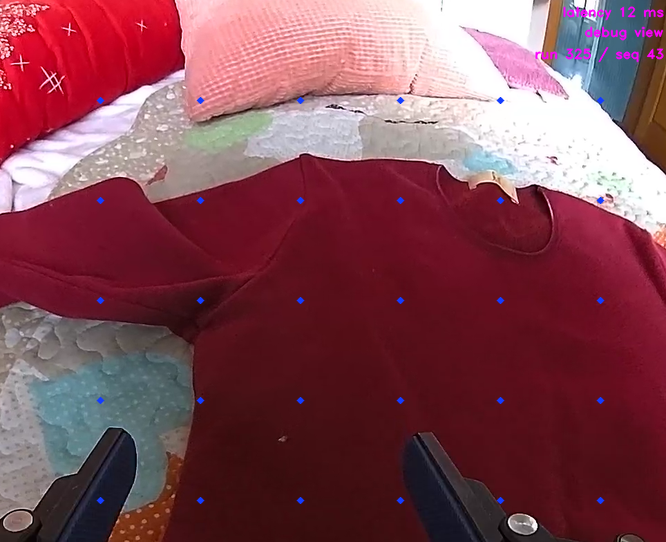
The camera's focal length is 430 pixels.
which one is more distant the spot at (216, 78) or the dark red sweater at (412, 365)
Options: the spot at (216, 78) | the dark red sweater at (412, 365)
the spot at (216, 78)

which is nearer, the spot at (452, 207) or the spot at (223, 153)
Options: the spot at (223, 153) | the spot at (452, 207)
the spot at (452, 207)

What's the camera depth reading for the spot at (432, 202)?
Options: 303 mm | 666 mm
303 mm

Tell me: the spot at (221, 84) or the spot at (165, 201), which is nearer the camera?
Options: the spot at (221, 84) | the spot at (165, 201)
the spot at (165, 201)

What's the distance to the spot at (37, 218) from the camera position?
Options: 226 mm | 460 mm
226 mm

